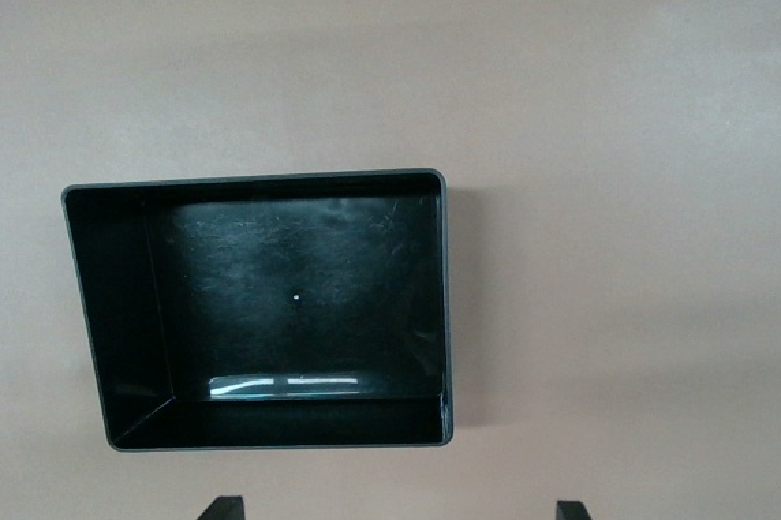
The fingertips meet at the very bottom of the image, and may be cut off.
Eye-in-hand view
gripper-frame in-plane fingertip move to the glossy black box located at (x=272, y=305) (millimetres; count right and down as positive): -152, -34
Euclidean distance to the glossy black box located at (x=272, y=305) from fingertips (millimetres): 398
